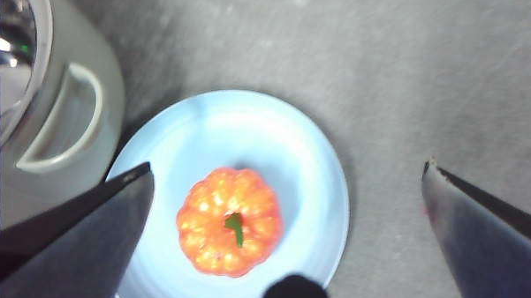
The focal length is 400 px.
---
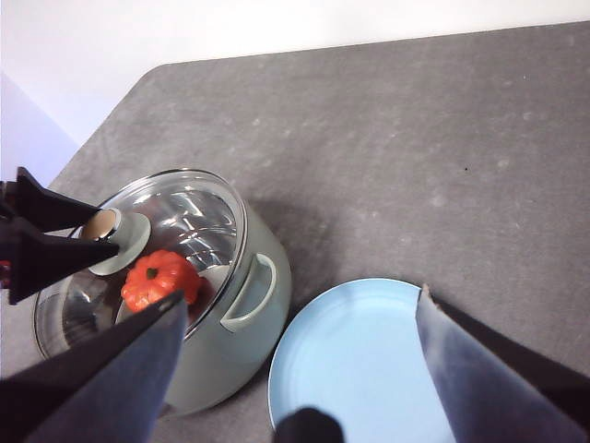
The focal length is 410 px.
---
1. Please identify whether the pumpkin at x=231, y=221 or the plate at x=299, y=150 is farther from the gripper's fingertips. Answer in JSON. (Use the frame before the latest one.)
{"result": "plate"}
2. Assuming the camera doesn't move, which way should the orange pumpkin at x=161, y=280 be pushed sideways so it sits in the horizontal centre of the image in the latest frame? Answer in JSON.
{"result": "right"}
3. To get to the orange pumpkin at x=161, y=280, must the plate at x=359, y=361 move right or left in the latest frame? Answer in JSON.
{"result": "left"}
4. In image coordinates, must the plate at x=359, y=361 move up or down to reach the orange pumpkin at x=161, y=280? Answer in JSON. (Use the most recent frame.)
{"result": "up"}
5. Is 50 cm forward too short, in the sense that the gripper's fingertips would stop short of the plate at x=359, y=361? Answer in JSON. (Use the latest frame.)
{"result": false}
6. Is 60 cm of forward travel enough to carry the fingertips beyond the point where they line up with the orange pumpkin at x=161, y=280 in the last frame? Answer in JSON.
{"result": true}
